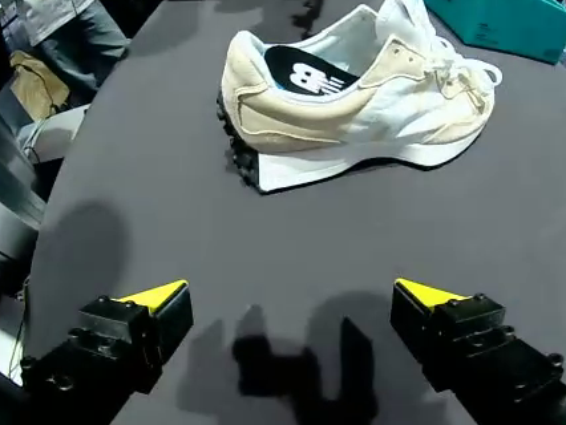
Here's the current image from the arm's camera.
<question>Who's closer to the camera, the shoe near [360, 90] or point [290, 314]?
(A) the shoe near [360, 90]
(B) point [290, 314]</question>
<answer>A</answer>
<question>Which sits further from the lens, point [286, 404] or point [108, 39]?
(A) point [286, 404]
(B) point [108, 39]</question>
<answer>B</answer>
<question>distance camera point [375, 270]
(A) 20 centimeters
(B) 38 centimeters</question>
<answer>A</answer>
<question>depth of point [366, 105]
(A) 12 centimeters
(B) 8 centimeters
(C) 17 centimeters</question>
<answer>C</answer>
